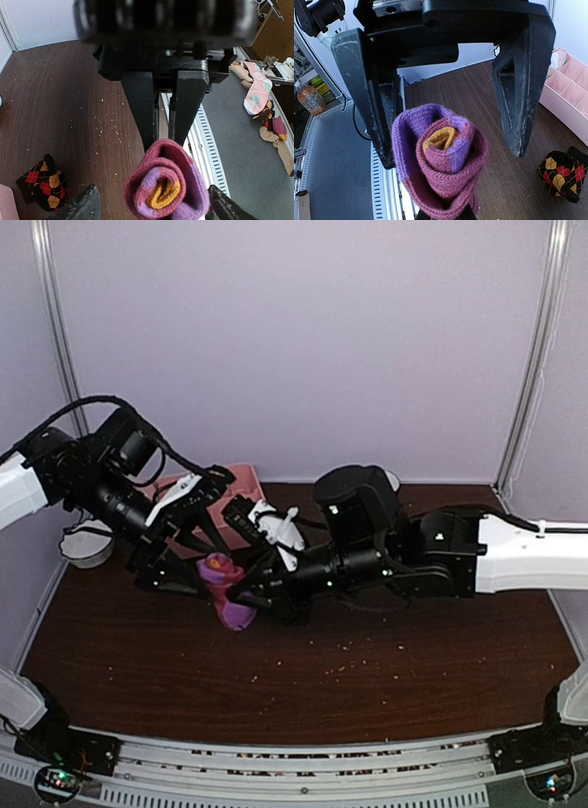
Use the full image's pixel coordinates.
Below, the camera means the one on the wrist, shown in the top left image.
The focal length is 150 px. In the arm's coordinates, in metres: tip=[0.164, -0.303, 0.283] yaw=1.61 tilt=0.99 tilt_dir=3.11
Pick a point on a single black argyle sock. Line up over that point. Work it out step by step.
Single black argyle sock: pixel (43, 181)
Where the gripper would land: (152, 195)
Error right in the picture ~ -0.248 m
Error up in the picture ~ 0.013 m
Picture right, in the arm's axes = (cos(yaw), sin(yaw)) = (cos(1.61), sin(1.61)) = (-0.039, 0.999)
Picture up, in the arm's axes = (-sin(yaw), cos(yaw)) = (-0.999, -0.039)
Move = error right * picture right + error up * picture up = -0.248 * (-0.039, 0.999) + 0.013 * (-0.999, -0.039) = (-0.003, -0.248) m
Goal = tip + move = (0.164, -0.303) + (-0.003, -0.248) = (0.161, -0.551) m
Length of the move = sqrt((-0.003)**2 + (-0.248)**2) = 0.248 m
Already lined up (within 0.02 m)? 0.248 >= 0.02, so no
